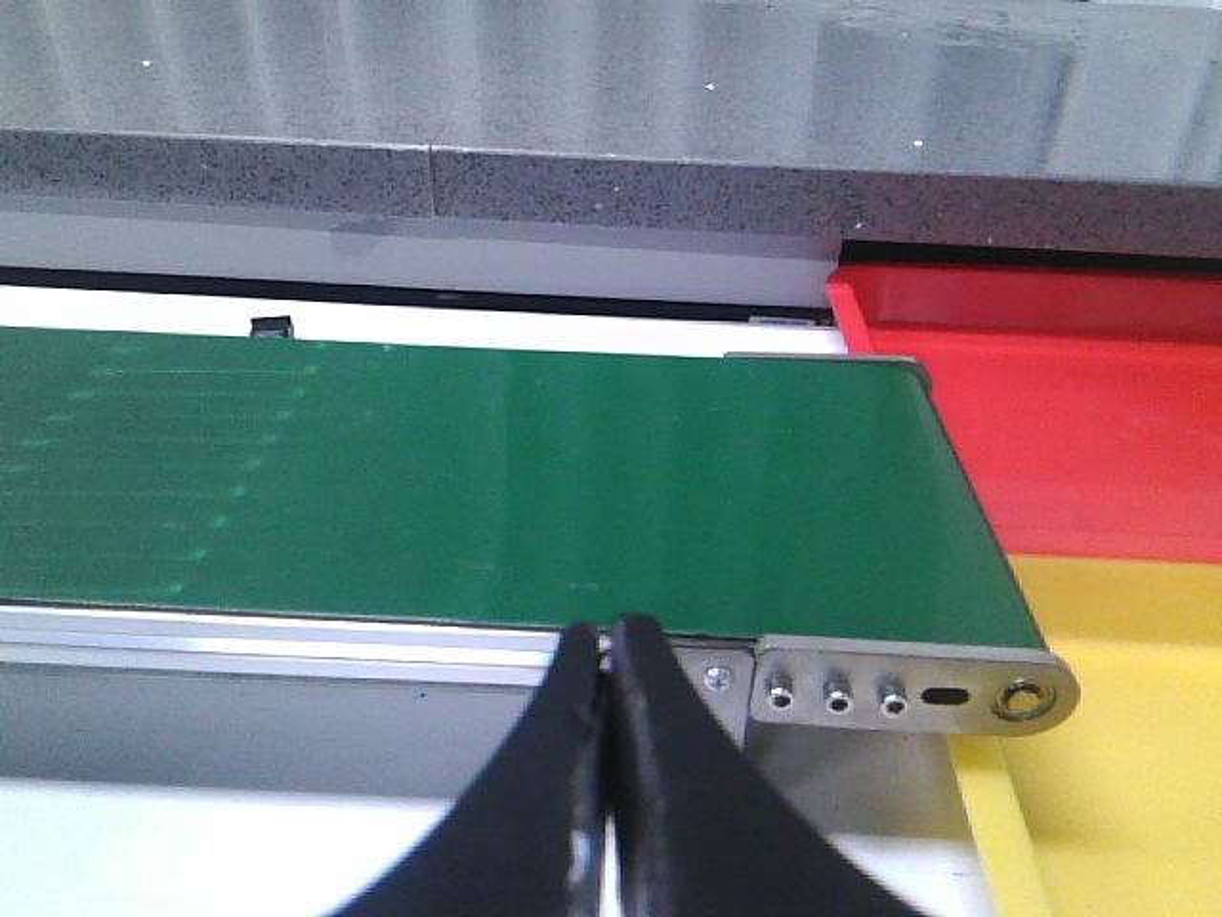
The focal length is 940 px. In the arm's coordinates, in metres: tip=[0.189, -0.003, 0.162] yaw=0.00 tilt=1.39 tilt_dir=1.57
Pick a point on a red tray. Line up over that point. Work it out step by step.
Red tray: at (1070, 413)
Going straight down, the gripper lands: below the picture
Gap right in the picture ≈ 0.222 m
Gap up in the picture ≈ 0.321 m
Picture right, in the arm's axes = (cos(yaw), sin(yaw)) = (cos(0.00), sin(0.00)) = (1.000, 0.000)
Picture up, in the arm's axes = (-sin(yaw), cos(yaw)) = (0.000, 1.000)
Move = gap right × picture right + gap up × picture up = 0.222 × (1.000, 0.000) + 0.321 × (0.000, 1.000) = (0.222, 0.321) m
New position = tip + move = (0.189, -0.003) + (0.222, 0.321) = (0.411, 0.318) m
Distance to move = √(0.222² + 0.321²) = 0.390 m
Lined up before the move (within 0.02 m)? 0.390 ≥ 0.02, so no
